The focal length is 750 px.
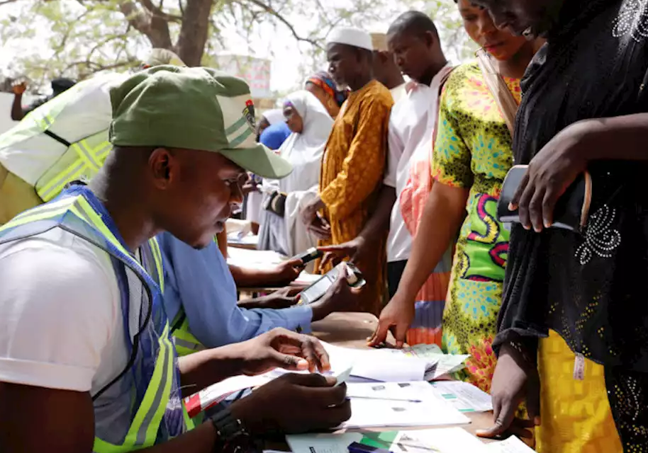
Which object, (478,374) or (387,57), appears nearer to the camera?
(478,374)

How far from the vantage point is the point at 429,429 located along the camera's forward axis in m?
1.50

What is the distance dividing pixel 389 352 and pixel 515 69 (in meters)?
0.86

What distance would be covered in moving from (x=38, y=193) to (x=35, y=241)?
5.47 ft

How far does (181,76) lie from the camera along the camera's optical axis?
143cm

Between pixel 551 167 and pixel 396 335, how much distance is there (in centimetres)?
111

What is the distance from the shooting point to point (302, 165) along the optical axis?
5.38 meters

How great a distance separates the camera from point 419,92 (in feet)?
11.6

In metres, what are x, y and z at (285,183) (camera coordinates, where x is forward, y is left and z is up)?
(5.53, 0.28, 0.32)

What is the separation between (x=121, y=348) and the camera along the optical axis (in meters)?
1.31

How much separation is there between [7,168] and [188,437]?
1.70 metres

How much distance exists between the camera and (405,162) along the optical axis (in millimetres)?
3562

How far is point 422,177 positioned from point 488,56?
76 cm

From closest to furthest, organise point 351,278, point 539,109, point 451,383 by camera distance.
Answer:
point 539,109 → point 451,383 → point 351,278

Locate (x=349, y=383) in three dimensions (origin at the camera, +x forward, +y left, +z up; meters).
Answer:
(1.82, -0.06, -0.38)

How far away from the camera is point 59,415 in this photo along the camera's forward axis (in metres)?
1.14

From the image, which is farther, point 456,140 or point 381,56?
point 381,56

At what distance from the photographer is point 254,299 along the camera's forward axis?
2930 mm

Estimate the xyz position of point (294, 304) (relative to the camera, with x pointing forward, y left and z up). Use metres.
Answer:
(2.83, 0.11, -0.29)

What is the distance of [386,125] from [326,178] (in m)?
0.50

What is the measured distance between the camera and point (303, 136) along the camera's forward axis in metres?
5.59

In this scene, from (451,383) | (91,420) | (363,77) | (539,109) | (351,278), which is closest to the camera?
(91,420)

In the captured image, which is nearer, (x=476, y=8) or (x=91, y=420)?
(x=91, y=420)
